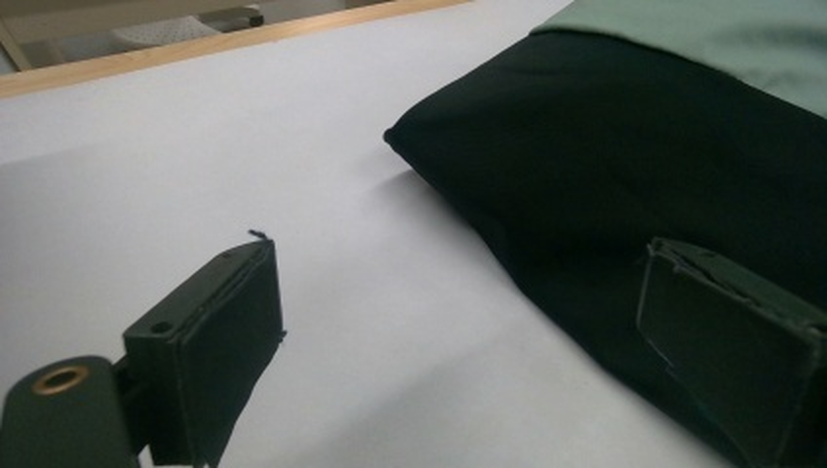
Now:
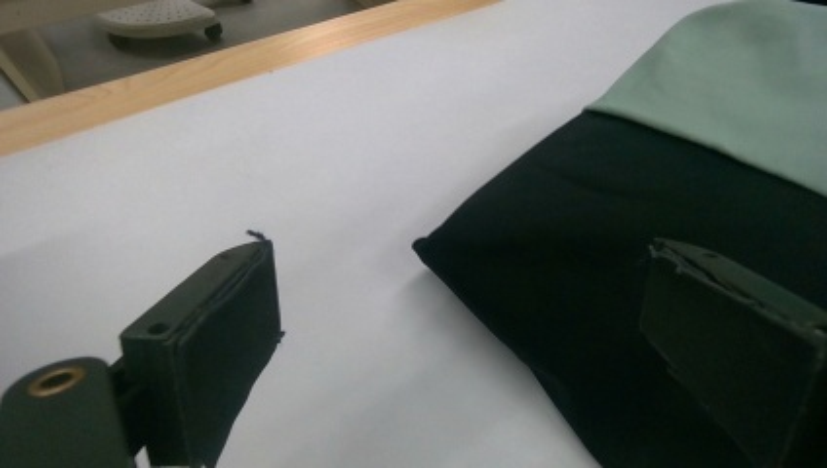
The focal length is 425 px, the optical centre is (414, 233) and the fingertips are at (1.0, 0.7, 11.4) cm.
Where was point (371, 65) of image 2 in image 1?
[362, 38]
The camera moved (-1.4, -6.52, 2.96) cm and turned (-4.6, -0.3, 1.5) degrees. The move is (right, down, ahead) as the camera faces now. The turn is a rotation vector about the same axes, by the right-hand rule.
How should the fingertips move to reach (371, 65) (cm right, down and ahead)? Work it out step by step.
Match in image 1: (362, 38)
Lens distortion: small
With the camera's turn undone = (362, 38) rotated by (4.6, 0.3, -1.5) degrees = (356, -3)
Shift in y = -3 - 65 = -68 px
Pixels from centre = -3 - 233 = -236 px
Depth = (focal length · move down - pixels from centre · move ahead) / shift = (425 · (-6.52) - (-236) · 2.96) / (-68) = (-2771 - (-698.56)) / (-68) = -2072.44 / (-68) = 30.5 cm
Right of the camera = (x - centre x) · depth / focal length = (371 - 414) · 30.5 / 425 = -3.1 cm
Down from the camera = (y - centre y) · depth / focal length = (65 - 233) · 30.5 / 425 = -12.1 cm
From the fingertips = (right, down, depth) - fingertips = (-3.1, -12.1, 30.5) - (1.0, 0.7, 11.4) = (-4.1, -12.8, 19.1) cm
Between the fingers? no
